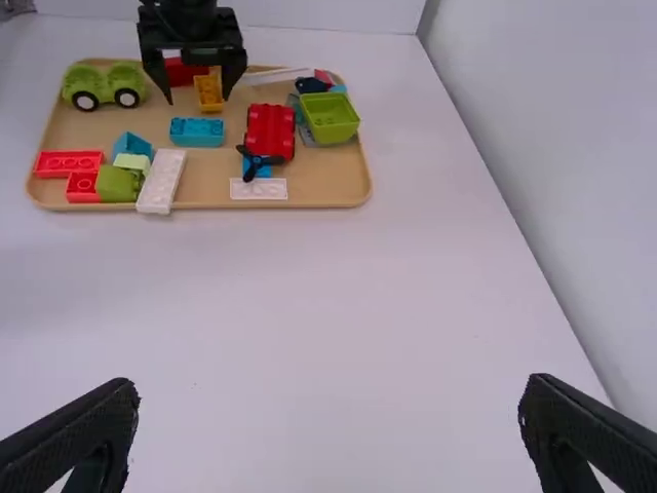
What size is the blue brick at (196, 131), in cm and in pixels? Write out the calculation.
Actual size ≈ 6.2 cm
Endpoints: (169, 131), (223, 131)
Size in the image = 223 - 169 = 54 px
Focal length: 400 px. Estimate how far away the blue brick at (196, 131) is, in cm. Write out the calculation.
Depth = focal length × actual size / size in the image = 400 × 6.2 / 54 = 45.9 cm
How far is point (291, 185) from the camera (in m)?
0.485
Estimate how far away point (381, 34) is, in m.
0.735
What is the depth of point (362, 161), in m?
0.522
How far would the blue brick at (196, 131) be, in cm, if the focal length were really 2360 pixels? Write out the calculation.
Depth = focal length × actual size / size in the image = 2360 × 6.2 / 54 = 271.0 cm
